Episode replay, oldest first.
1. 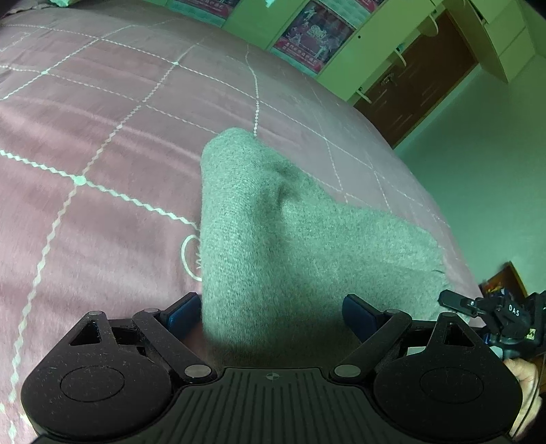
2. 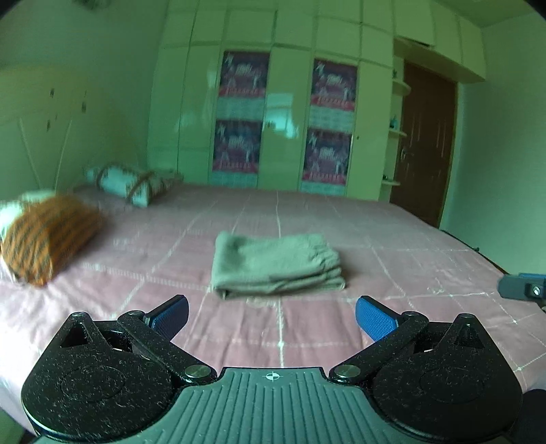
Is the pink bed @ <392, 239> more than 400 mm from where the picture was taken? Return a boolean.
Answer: true
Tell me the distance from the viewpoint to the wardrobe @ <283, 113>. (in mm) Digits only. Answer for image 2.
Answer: 1953
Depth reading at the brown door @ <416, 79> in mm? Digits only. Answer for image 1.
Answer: 2030
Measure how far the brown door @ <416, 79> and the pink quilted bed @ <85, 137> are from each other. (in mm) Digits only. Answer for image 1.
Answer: 2989
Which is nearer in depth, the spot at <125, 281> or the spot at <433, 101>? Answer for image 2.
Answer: spot at <125, 281>
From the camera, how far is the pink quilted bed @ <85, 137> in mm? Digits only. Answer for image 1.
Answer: 146
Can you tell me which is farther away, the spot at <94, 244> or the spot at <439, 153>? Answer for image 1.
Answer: spot at <439, 153>
